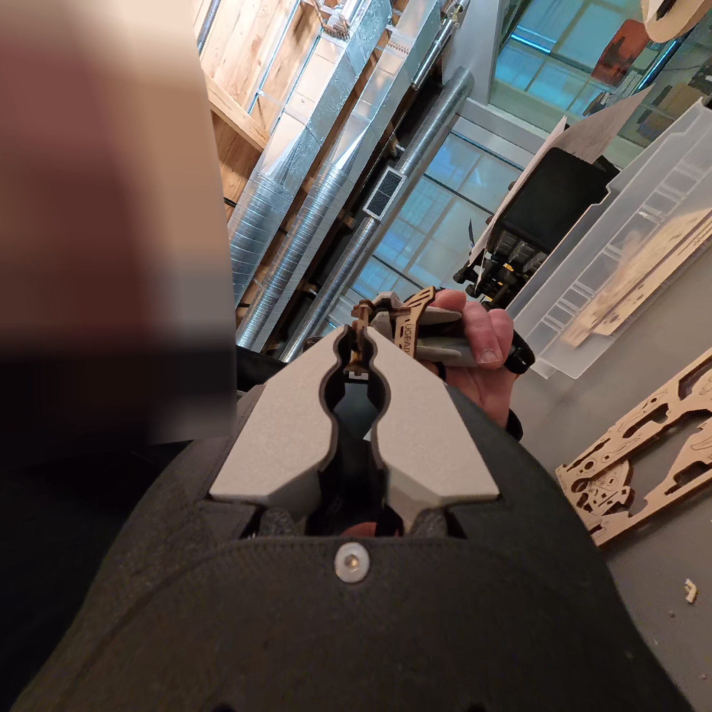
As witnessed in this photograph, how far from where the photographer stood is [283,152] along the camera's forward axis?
2.574 m

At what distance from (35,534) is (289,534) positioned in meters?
0.233

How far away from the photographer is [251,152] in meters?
3.000

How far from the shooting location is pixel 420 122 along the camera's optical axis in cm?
430.5

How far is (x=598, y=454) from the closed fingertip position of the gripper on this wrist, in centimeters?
22.2

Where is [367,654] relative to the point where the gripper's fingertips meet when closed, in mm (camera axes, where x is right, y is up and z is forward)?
(1, -55, -112)

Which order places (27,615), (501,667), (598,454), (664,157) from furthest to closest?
(664,157) > (598,454) > (27,615) > (501,667)

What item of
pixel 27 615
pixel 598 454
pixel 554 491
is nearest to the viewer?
pixel 554 491

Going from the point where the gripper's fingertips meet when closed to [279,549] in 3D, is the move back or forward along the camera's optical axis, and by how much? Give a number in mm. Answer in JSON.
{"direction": "back", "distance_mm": 102}

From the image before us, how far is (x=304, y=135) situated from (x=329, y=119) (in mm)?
336

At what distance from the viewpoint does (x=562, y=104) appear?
159.03 inches

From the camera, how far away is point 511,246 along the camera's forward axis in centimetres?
71.7

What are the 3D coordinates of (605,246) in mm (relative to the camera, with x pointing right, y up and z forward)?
(274, 120, 328)

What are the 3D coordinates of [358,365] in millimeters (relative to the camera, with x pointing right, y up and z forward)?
(1, -5, 144)

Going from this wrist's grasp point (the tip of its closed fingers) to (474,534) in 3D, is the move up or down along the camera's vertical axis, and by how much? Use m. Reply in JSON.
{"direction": "down", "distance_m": 0.049}

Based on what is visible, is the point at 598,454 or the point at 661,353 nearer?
the point at 598,454

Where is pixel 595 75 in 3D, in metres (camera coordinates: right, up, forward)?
(3.053, 3.583, 3.816)

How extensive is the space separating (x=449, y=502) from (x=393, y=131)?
4.928 metres

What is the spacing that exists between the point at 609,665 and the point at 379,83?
4.068 meters

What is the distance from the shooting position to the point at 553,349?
1.187 feet

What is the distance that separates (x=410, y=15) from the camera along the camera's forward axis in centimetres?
285.7

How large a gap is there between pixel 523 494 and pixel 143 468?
0.284 metres

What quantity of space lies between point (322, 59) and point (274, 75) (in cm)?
53.0

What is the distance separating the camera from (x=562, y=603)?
4.5 centimetres

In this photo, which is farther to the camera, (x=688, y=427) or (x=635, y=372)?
(x=635, y=372)

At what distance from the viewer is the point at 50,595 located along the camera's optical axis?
16.6 cm

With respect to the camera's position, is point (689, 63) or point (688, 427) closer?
point (688, 427)
